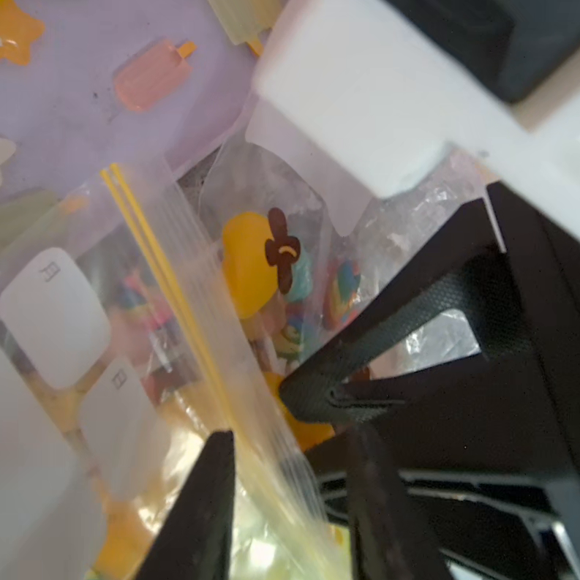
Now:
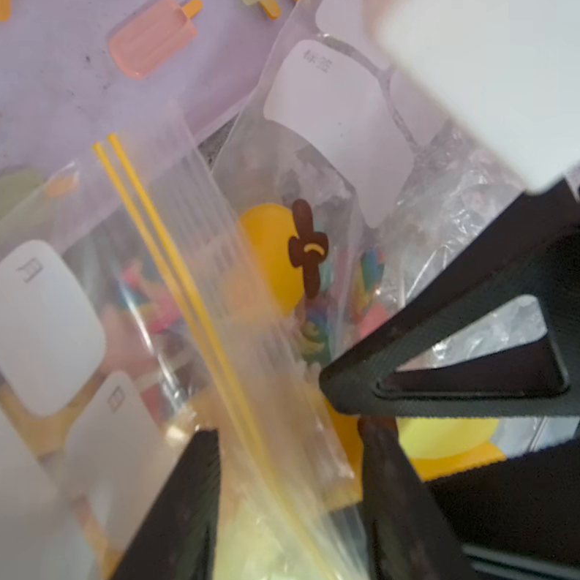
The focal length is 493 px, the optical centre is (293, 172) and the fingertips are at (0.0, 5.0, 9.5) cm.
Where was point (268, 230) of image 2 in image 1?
[249, 236]
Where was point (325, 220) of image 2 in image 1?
[299, 229]
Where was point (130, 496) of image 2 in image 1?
[132, 461]
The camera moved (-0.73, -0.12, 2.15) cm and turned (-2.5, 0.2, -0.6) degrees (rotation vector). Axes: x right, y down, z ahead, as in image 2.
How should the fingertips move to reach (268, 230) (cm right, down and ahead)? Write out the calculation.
Same point in image 1: (249, 236)
Lens distortion: small
With the camera's turn undone = (249, 236) rotated by (2.5, -0.2, 0.6) degrees = (247, 214)
Disparity in x = 247 − 268 = -21 px
Pixels from centre = 247 − 293 = -46 px
Depth = (focal length × move right − pixels from centre × move ahead) / disparity = (493 × (-0.73) − (-46) × 2.15) / (-21) = (-359.89 − (-98.9)) / (-21) = -260.99 / (-21) = 12.4 cm
Right of the camera = (x − centre x) × depth / focal length = (268 − 293) × 12.4 / 493 = -0.6 cm
Down from the camera = (y − centre y) × depth / focal length = (230 − 172) × 12.4 / 493 = 1.5 cm
Offset = (right, down, depth) − fingertips = (-0.6, 1.5, 12.4) − (0.0, 5.0, 9.5) = (-0.6, -3.5, 2.9) cm
Between the fingers? no
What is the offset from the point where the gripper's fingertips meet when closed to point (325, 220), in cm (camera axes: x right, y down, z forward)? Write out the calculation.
Same point in image 1: (299, 229)
Lens distortion: small
With the camera's turn undone = (299, 229) rotated by (2.5, -0.2, 0.6) degrees = (297, 207)
Disparity in x = 297 − 325 = -28 px
Pixels from centre = 297 − 293 = 4 px
Depth = (focal length × move right − pixels from centre × move ahead) / disparity = (493 × (-0.73) − 4 × 2.15) / (-28) = (-359.89 − 8.6) / (-28) = -368.49 / (-28) = 13.2 cm
Right of the camera = (x − centre x) × depth / focal length = (325 − 293) × 13.2 / 493 = 0.9 cm
Down from the camera = (y − centre y) × depth / focal length = (220 − 172) × 13.2 / 493 = 1.3 cm
Offset = (right, down, depth) − fingertips = (0.9, 1.3, 13.2) − (0.0, 5.0, 9.5) = (0.9, -3.7, 3.7) cm
Between the fingers? no
